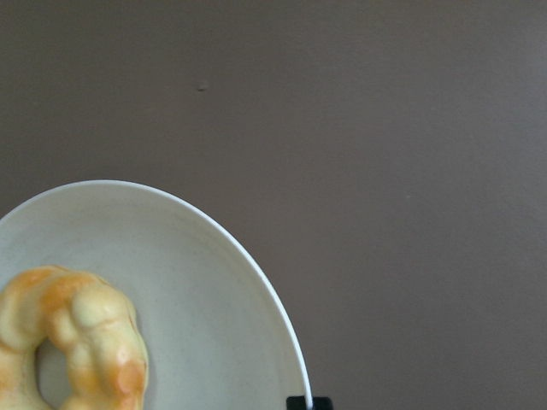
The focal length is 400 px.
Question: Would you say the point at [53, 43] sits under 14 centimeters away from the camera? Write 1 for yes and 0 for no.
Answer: 0

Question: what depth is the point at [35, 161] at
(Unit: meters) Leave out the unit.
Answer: 0.241

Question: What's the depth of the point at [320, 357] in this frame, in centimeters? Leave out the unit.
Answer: 19.7

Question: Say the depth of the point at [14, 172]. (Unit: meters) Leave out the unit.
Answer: 0.243

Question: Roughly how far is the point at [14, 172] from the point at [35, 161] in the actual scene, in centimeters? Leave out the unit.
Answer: 1.6

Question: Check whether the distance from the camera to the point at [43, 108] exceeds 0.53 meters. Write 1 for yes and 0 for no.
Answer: 0

